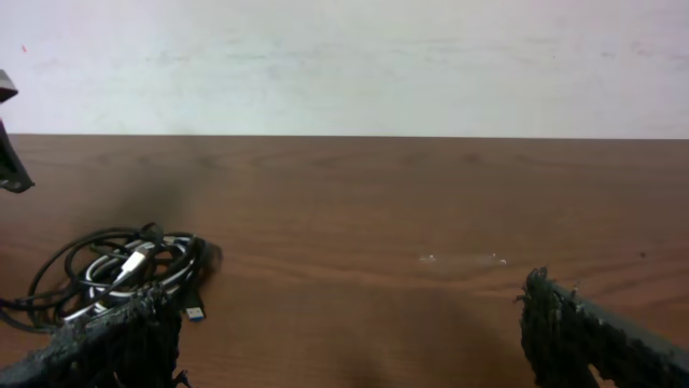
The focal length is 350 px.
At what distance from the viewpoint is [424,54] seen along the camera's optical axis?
0.538 metres

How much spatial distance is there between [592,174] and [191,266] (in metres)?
0.514

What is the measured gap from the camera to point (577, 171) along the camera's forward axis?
0.480 meters

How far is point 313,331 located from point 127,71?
0.591 meters

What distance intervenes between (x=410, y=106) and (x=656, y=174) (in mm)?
349

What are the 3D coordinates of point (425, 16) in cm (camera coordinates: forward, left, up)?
(51.1, -12.4, 25.8)

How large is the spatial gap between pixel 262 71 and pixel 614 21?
0.524 metres

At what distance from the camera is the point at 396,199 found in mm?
445

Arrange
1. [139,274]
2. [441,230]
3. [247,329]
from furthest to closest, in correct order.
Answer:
[441,230], [139,274], [247,329]

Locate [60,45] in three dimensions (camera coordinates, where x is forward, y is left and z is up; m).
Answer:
(0.613, 0.496, 0.259)

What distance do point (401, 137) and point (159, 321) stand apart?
0.561 meters

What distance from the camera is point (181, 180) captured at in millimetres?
525

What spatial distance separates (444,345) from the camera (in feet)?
0.888

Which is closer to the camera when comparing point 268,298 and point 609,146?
point 268,298

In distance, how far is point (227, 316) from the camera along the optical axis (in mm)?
307

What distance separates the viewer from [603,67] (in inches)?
20.21

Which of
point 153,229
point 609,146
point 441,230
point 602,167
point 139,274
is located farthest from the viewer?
point 609,146

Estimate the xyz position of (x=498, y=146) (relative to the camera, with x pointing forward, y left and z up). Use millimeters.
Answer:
(559, -253, 74)

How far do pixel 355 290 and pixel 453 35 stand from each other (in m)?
0.409

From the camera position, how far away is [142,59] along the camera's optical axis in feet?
1.988

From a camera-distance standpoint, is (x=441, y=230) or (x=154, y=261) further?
(x=441, y=230)

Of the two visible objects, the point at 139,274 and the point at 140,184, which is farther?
the point at 140,184

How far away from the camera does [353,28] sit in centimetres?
53.2
